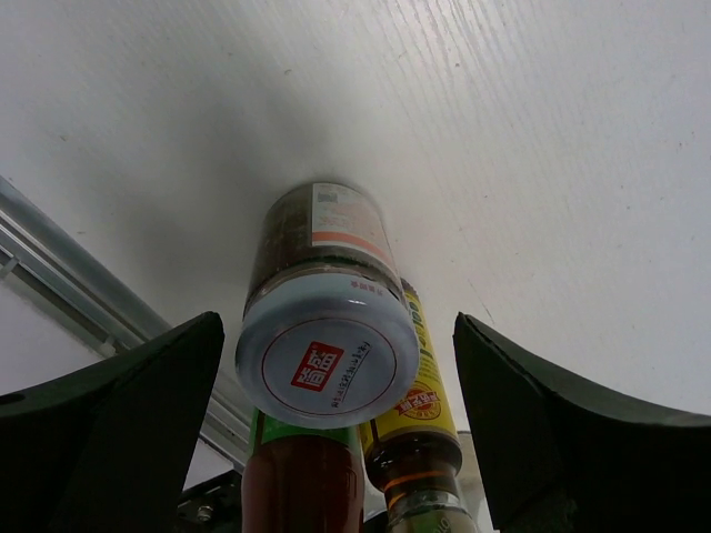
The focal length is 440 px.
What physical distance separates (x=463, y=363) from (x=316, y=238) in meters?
0.065

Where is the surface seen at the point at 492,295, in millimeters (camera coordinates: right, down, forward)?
(80, 13, 253)

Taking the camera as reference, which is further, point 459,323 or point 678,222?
point 678,222

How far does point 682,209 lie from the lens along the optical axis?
0.232 metres

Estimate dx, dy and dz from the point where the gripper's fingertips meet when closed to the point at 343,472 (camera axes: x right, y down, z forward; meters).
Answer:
(0.001, 0.065, 0.028)

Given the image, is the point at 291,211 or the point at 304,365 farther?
the point at 291,211

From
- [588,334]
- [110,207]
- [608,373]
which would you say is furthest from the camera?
[608,373]

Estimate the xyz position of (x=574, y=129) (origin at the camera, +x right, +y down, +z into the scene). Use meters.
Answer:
(0.103, -0.068, 0.203)

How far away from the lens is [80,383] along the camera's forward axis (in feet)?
0.273

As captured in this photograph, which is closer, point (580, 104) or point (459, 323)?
point (459, 323)

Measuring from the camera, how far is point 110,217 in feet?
0.680

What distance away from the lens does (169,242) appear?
21.7cm

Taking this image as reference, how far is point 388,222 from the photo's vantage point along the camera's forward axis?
0.726 ft

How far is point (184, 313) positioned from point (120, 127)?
10.2cm

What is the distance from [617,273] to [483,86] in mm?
141

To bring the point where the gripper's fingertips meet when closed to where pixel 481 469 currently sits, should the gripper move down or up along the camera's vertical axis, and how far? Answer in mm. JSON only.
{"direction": "down", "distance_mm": 36}

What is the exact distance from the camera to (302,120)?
0.191 m

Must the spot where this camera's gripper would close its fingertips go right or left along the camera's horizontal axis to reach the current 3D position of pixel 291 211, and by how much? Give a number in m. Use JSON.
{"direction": "left", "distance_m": 0.020}

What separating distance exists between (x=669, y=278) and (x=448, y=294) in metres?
0.135

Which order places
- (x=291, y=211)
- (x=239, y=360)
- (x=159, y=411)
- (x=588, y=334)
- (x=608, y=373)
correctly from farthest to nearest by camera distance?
(x=608, y=373) > (x=588, y=334) > (x=291, y=211) > (x=239, y=360) > (x=159, y=411)

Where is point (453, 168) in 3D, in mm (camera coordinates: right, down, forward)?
(47, -50, 209)

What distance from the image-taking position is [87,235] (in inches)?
8.32

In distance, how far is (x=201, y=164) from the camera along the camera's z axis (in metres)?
0.198

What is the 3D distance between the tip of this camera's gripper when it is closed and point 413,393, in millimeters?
45

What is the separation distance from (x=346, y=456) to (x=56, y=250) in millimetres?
175

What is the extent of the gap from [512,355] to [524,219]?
0.143 m

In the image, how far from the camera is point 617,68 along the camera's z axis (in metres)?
0.190
